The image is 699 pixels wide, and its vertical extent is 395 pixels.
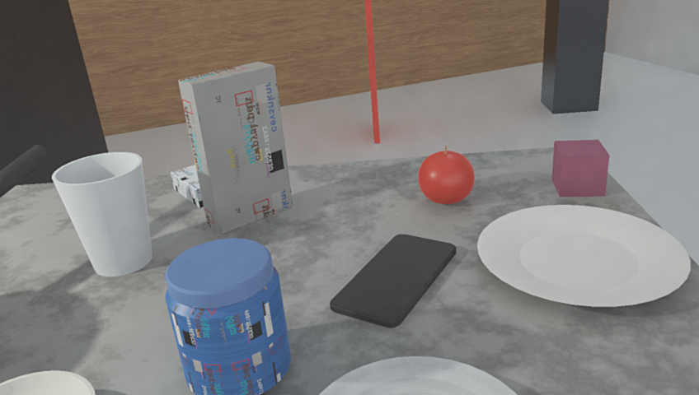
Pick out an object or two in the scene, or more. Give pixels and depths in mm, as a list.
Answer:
- jar (228, 318): 431 mm
- box (237, 144): 703 mm

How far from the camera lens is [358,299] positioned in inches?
22.29

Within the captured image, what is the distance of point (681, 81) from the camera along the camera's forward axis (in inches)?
160.22

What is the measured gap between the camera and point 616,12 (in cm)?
478.9

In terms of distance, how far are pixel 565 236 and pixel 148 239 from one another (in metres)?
0.454

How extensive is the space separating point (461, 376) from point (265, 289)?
0.526 feet

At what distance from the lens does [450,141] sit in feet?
11.163

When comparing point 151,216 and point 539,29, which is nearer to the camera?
point 151,216

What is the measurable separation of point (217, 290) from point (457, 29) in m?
4.384

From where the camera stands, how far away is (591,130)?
132.92 inches

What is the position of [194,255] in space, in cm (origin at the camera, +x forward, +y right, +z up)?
(47.3, -12.0, -4.5)

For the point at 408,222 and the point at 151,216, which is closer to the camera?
the point at 408,222

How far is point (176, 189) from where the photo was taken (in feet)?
2.800

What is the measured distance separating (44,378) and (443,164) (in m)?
0.462

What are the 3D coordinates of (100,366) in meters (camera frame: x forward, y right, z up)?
(0.522, -0.214, -0.145)

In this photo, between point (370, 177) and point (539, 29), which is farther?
point (539, 29)

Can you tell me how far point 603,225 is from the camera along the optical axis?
652 mm

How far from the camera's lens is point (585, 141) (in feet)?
2.484
